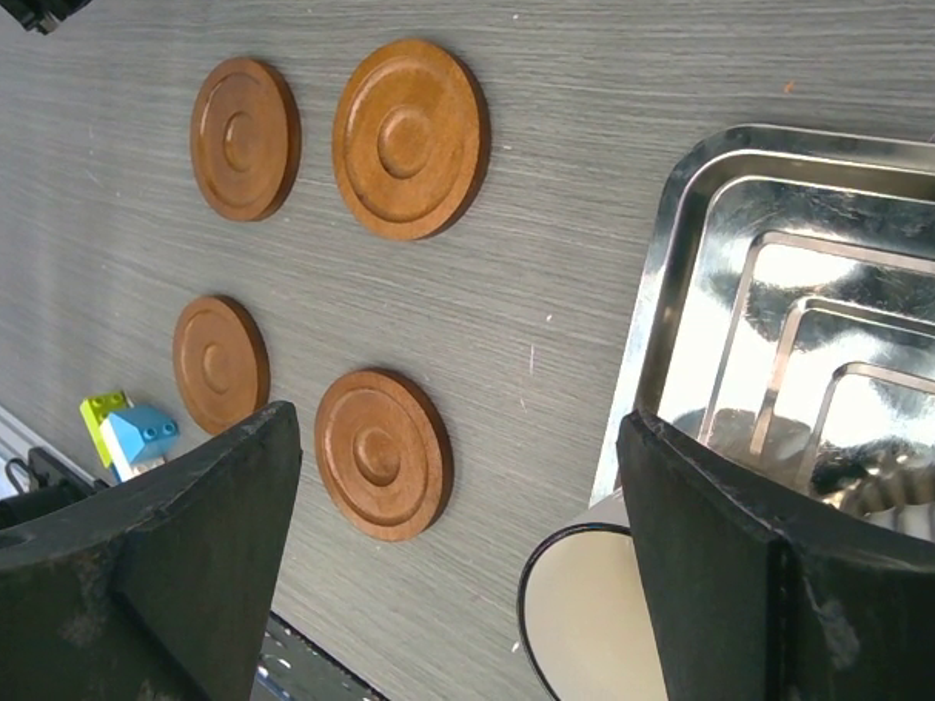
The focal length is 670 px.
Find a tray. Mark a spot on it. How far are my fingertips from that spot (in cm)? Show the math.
Where the fingertips would meet: pixel (457, 420), depth ≈ 14.9 cm
Tray: pixel (847, 347), depth ≈ 26.8 cm
Ahead = object depth − fingertip depth = 26.8 − 14.9 = 11.9 cm
Right of the fingertips ≈ 15.6 cm
Down from the fingertips ≈ -1.5 cm
Distance = √(ahead² + right² + down²) = √(11.9² + 15.6² + (-1.5)²) = 19.7 cm
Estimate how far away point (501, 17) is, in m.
0.34
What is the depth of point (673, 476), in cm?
10.9
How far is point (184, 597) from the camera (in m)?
0.09
